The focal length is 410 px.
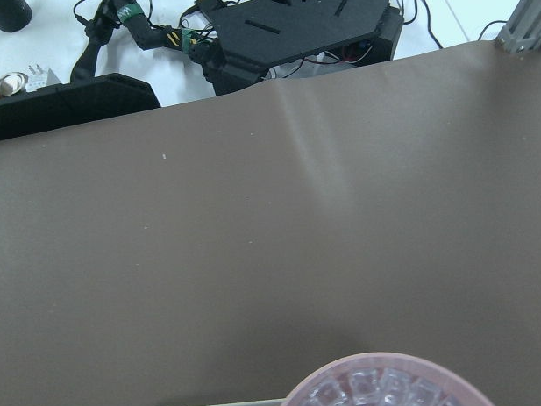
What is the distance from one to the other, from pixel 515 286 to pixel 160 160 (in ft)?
1.408

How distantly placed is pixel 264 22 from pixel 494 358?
499mm

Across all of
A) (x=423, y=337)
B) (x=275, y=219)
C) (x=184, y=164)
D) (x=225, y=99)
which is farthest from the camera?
(x=225, y=99)

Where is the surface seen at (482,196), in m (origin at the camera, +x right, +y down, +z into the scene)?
(0.246, -0.007, 0.471)

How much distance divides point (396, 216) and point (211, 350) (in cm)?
25.1

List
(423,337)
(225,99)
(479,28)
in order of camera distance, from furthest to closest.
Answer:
(479,28), (225,99), (423,337)

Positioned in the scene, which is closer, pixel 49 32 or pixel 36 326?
pixel 36 326

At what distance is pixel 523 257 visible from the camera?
441 millimetres

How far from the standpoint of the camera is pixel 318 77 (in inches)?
21.62

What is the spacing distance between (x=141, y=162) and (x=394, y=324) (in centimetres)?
35.1

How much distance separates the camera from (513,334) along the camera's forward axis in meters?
0.411

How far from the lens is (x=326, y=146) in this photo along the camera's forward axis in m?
0.508

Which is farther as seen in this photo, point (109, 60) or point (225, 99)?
point (109, 60)

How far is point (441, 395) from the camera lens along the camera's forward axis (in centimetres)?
33.3

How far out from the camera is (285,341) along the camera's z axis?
1.383 feet

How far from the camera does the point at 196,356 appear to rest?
0.421 meters

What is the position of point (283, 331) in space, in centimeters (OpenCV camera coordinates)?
(1.4, 13.4, 42.5)

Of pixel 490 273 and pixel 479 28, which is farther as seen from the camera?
pixel 479 28

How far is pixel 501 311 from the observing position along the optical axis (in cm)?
42.0

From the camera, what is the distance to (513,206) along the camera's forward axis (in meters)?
0.464

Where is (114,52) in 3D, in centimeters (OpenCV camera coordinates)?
(-27.9, -26.9, 72.9)

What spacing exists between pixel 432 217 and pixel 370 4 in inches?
12.63

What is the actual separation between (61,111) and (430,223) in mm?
478
